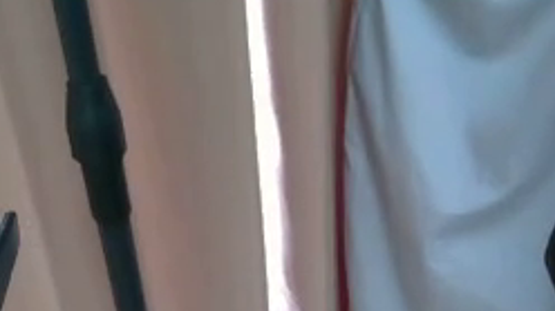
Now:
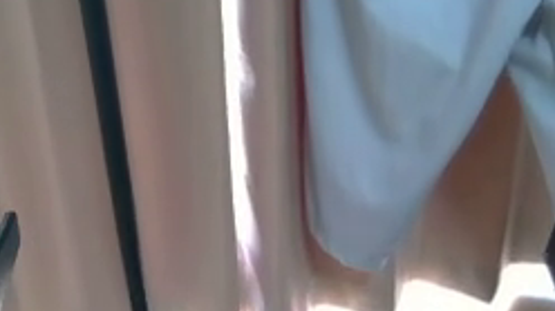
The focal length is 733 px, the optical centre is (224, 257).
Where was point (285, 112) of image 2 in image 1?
out of view
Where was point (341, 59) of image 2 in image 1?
[394, 297]
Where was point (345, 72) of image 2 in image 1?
[399, 309]
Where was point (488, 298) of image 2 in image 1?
out of view
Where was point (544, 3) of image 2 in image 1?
out of view
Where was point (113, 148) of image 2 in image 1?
out of view
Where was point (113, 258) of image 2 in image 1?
out of view
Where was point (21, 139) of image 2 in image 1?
out of view
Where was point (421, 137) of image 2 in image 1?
out of view
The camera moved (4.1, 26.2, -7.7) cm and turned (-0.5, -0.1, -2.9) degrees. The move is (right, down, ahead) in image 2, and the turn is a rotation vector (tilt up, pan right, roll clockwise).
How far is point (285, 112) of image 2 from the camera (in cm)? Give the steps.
Match in image 1: out of view, so can't triangulate
Depth by eye: about 87.9 cm
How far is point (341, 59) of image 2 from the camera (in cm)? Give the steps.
Match in image 1: (394, 297)
Lens distortion: small
Without the rotation = (394, 297) rotated by (0.5, 0.1, 2.9) degrees = (393, 299)
Shift in y = 299 - 59 = 240 px
Pixels from centre = 299 - 257 = 42 px
Depth = (focal length * move down - pixels from centre * move ahead) / shift = (733 * 26.2 - 42 * (-7.7)) / 240 = (19204.6 - (-323.4)) / 240 = 19528 / 240 = 81.4 cm
